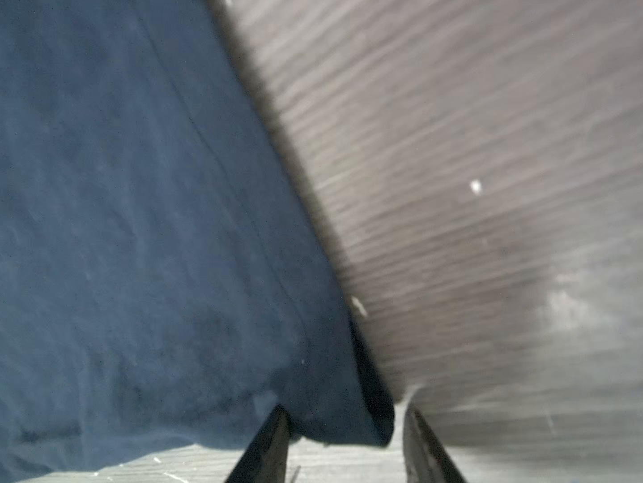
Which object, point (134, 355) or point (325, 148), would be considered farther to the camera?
point (134, 355)

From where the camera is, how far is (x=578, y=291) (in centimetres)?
6.1

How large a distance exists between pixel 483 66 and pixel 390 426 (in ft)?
0.304

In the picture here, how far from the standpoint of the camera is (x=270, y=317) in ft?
0.300

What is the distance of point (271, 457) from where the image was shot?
7.2 centimetres

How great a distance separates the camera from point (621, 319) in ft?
0.193

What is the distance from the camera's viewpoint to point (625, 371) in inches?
2.42

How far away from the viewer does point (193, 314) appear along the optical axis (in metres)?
0.097

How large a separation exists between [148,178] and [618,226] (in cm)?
10.9

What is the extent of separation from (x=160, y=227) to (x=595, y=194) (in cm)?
10.4

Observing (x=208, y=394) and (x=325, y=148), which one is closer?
(x=325, y=148)

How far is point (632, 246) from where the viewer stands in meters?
0.054

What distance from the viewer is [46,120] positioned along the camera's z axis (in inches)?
3.58

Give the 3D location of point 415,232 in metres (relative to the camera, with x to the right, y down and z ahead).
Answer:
(0.023, -0.002, 0.072)

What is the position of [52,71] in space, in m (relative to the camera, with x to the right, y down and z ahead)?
(-0.067, -0.040, 0.085)

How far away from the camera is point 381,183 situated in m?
0.072

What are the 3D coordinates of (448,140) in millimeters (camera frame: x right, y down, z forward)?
(28, -20, 63)

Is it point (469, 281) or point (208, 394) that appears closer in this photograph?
point (469, 281)

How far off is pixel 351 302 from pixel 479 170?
4.7 centimetres

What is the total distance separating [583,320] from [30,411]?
0.767 ft
